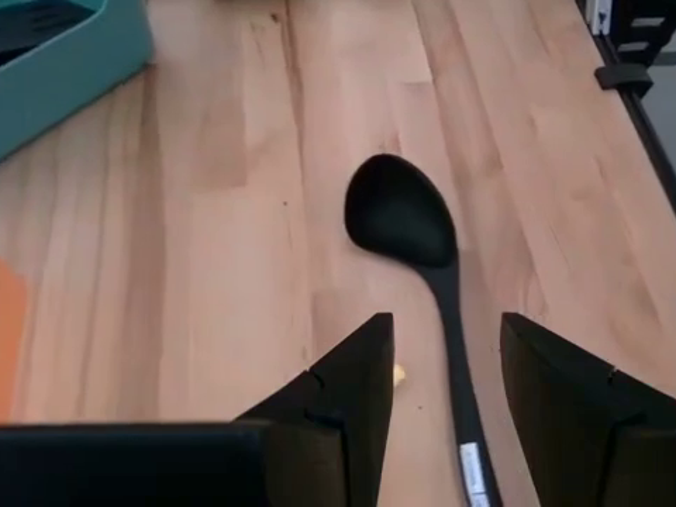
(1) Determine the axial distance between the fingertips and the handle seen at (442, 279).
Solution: Close to 23.9 cm.
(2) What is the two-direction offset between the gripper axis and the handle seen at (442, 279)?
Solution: It's 1.7 cm to the right and 8.4 cm down.
